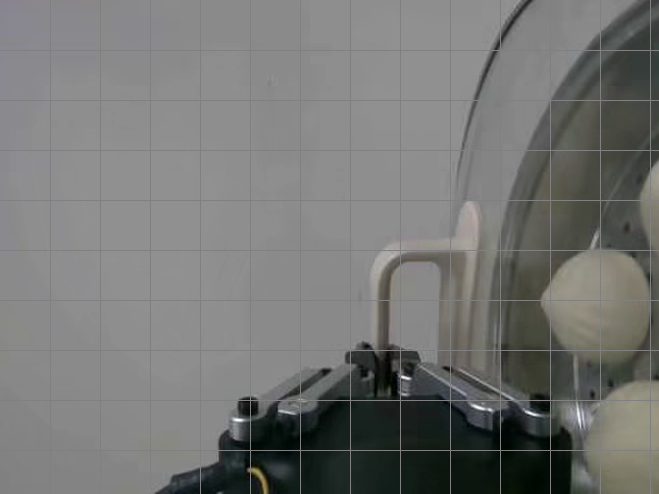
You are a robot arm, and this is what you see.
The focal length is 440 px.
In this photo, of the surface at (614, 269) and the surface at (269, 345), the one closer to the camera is the surface at (614, 269).
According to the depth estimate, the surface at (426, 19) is 19.4 in from the camera.
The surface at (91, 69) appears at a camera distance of 20.8 in.
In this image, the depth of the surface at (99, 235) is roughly 21.4 in.
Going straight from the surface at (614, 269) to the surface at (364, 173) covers 11.6 in.
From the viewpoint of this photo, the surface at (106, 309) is 21.6 in away.
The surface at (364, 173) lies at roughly 20.2 in from the camera.
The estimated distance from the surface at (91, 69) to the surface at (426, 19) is 15.3 in.
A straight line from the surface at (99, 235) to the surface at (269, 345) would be 9.5 in long.
